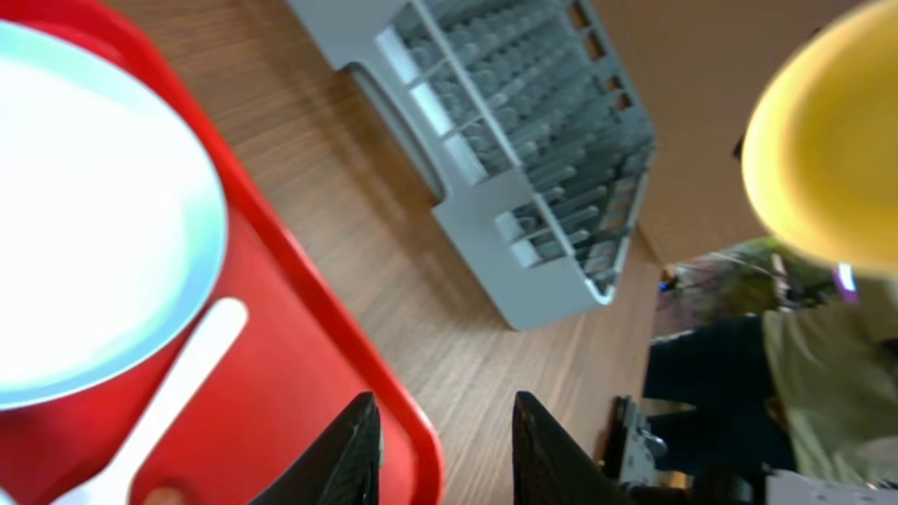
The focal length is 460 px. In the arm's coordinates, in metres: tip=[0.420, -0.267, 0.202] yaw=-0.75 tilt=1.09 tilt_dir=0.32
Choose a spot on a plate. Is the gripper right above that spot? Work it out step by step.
Plate: at (114, 211)
Going straight down, the gripper lands at: (170, 440)
Error right in the image ≈ -0.057 m
Error up in the image ≈ 0.114 m
Image right, in the arm's axes = (cos(yaw), sin(yaw)) = (cos(-0.75), sin(-0.75)) = (0.732, -0.682)
Image up, in the arm's axes = (-sin(yaw), cos(yaw)) = (0.682, 0.732)
Move = error right * image right + error up * image up = -0.057 * (0.732, -0.682) + 0.114 * (0.682, 0.732) = (0.036, 0.122) m
Goal = tip + move = (0.420, -0.267) + (0.036, 0.122) = (0.456, -0.145) m
Length of the move = sqrt(0.036^2 + 0.122^2) = 0.127 m
Lined up (within 0.02 m)? 0.127 >= 0.02, so no
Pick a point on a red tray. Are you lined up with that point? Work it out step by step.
Red tray: at (300, 364)
Going straight down, the gripper lands at: (170, 440)
Error right in the image ≈ 0.068 m
Error up in the image ≈ 0.051 m
Image right, in the arm's axes = (cos(yaw), sin(yaw)) = (cos(-0.75), sin(-0.75)) = (0.732, -0.682)
Image up, in the arm's axes = (-sin(yaw), cos(yaw)) = (0.682, 0.732)
Move = error right * image right + error up * image up = 0.068 * (0.732, -0.682) + 0.051 * (0.682, 0.732) = (0.085, -0.009) m
Goal = tip + move = (0.420, -0.267) + (0.085, -0.009) = (0.505, -0.276) m
Length of the move = sqrt(0.085^2 + (-0.009)^2) = 0.085 m
Lined up (within 0.02 m)? 0.085 >= 0.02, so no
